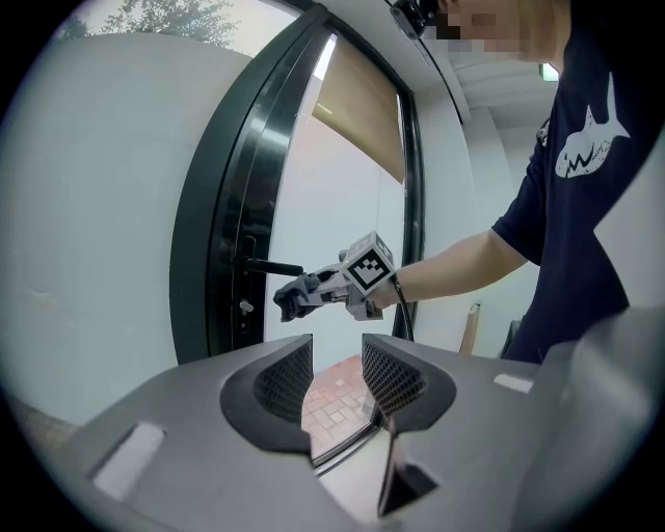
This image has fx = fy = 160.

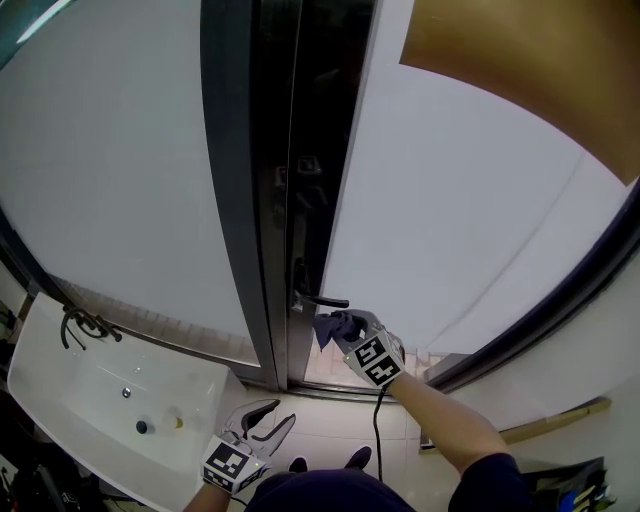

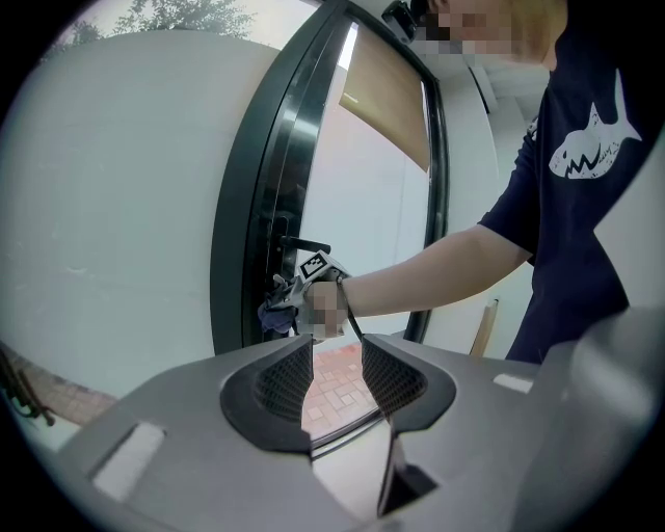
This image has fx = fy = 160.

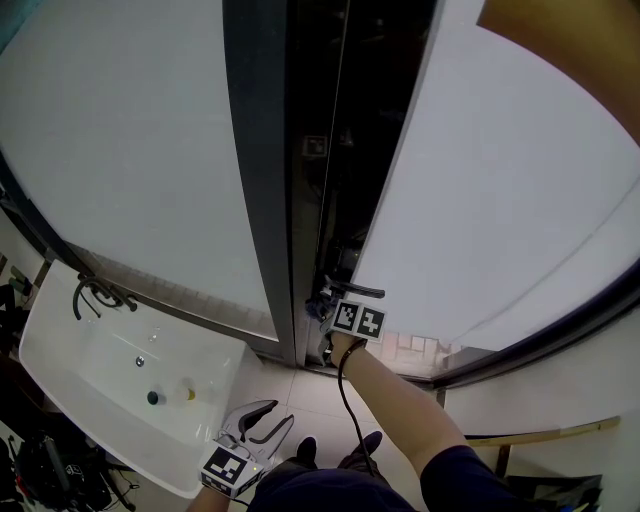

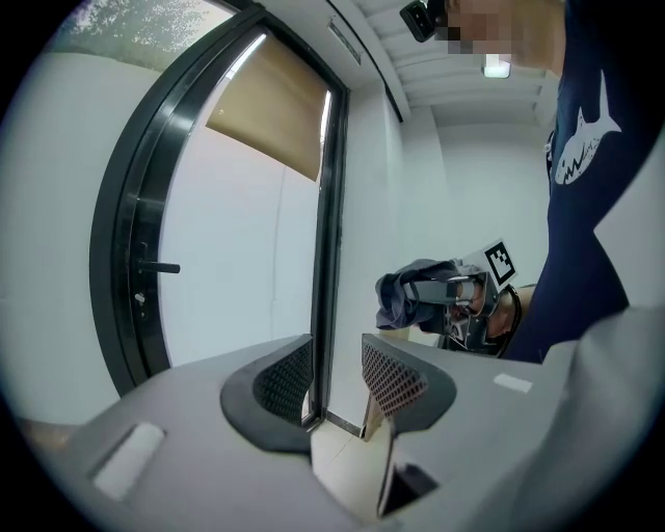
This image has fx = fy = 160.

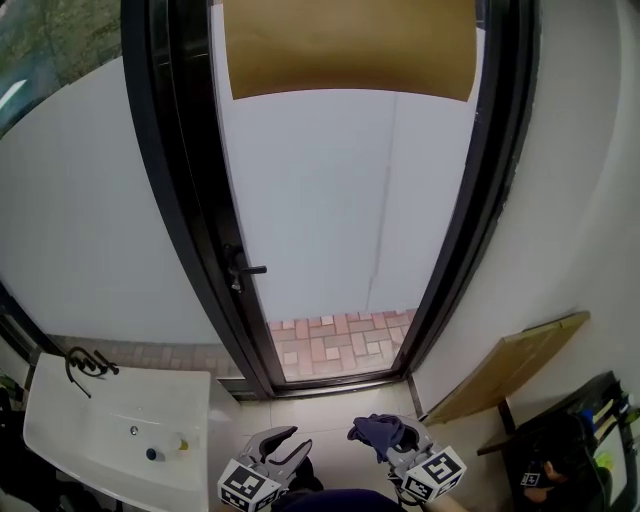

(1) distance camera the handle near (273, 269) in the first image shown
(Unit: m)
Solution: 0.305
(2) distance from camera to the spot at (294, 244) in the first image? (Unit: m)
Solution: 0.399
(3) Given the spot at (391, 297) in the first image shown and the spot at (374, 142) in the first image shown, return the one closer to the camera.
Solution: spot at (391, 297) in the first image shown
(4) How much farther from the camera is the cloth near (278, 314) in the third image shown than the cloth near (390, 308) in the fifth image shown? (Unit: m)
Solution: 0.136
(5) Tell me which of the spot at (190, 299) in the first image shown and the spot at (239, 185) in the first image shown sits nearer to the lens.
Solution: spot at (190, 299) in the first image shown
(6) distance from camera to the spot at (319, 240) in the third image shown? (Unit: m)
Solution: 0.433
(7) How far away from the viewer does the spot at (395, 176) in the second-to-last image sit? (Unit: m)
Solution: 0.895
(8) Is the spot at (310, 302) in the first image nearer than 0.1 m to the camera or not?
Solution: no
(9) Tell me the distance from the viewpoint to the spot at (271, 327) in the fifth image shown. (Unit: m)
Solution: 0.650
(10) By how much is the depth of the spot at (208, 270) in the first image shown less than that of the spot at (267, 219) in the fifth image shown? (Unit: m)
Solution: 0.374
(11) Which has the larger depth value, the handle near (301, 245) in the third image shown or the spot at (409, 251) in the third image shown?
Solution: spot at (409, 251) in the third image shown
